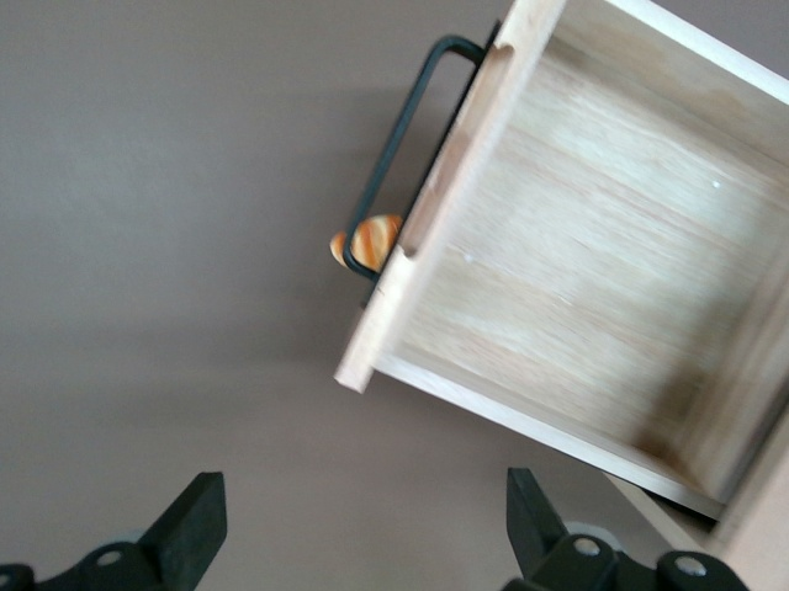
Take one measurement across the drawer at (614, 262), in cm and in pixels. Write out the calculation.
True size ≈ 28.7 cm
Opposite edges: (536, 438), (715, 39)
Size in the image = √((715 - 536)² + (438 - 39)²) = 437 px
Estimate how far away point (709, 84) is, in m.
0.330
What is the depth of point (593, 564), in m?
0.096
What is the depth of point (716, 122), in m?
0.370
